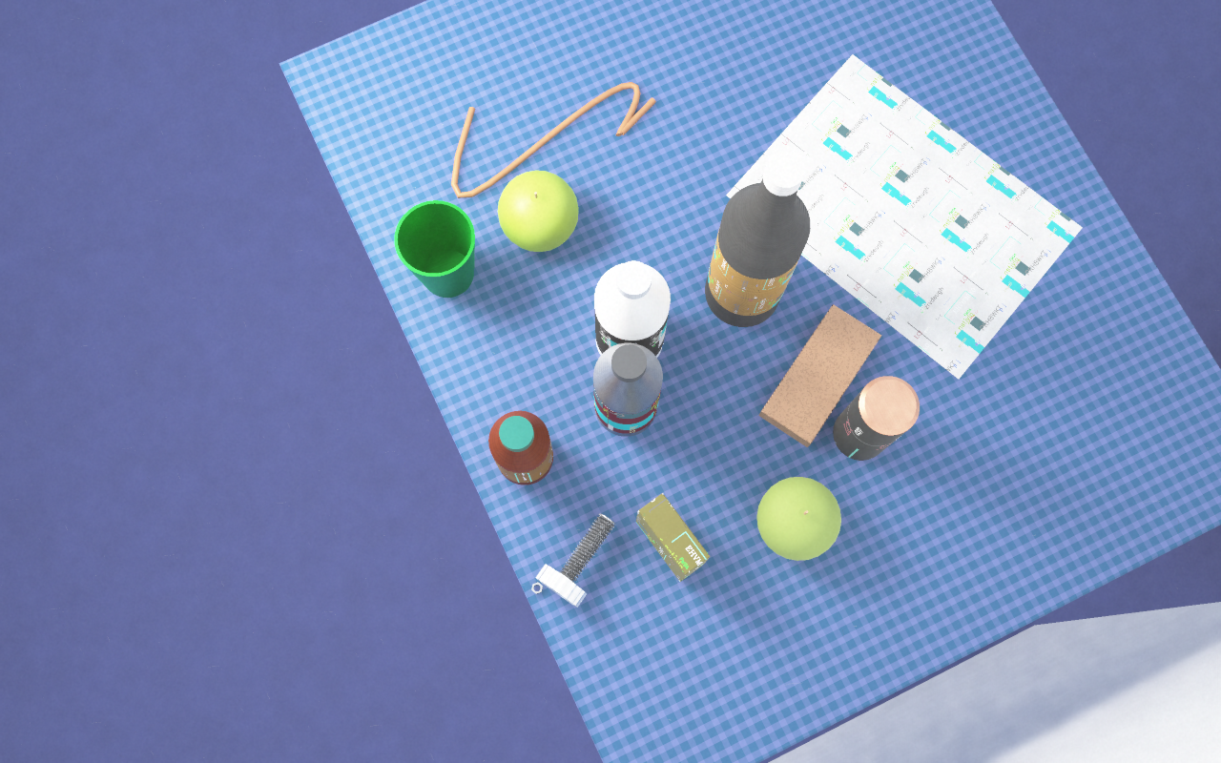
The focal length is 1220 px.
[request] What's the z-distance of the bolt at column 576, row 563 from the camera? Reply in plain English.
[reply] Approximately 113 centimeters.
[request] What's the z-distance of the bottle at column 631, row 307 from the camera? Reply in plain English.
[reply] Looks like 105 centimeters.
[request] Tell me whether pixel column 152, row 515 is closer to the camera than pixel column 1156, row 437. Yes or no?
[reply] no
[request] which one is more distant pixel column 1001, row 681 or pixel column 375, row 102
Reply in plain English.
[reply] Pixel column 1001, row 681 is deeper.
